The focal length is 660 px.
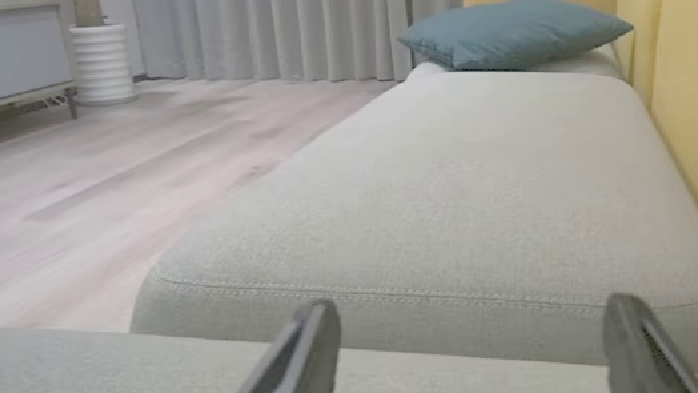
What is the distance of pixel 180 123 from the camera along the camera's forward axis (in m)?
2.998

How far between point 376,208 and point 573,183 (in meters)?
0.219

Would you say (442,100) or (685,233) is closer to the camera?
(685,233)

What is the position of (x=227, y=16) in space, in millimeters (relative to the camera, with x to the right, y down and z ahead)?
(-667, -1009, 4019)

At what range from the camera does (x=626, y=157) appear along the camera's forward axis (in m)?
0.789

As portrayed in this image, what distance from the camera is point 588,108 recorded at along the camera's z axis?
1067 mm

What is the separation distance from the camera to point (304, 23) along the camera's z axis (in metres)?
3.883

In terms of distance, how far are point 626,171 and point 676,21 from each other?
0.553 meters

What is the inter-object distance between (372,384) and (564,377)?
0.107m

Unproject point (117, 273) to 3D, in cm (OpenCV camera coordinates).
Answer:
(-48.4, 16.9, 148.9)

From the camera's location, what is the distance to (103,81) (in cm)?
344.9

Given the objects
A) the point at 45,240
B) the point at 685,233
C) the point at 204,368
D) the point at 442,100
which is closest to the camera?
the point at 204,368

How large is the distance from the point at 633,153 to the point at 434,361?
0.567 metres

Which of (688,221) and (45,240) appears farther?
(45,240)

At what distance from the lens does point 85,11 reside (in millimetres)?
3513

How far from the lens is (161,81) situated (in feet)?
13.797

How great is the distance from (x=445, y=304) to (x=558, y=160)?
32.0 cm

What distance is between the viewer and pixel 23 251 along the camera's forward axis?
65.64 inches

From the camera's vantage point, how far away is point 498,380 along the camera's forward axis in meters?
0.345

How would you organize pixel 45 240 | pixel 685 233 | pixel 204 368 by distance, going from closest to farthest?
pixel 204 368, pixel 685 233, pixel 45 240

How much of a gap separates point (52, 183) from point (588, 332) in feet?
6.657

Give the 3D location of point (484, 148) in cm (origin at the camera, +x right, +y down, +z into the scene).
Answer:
(17.3, -6.2, 83.3)

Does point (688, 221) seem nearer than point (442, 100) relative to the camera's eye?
Yes
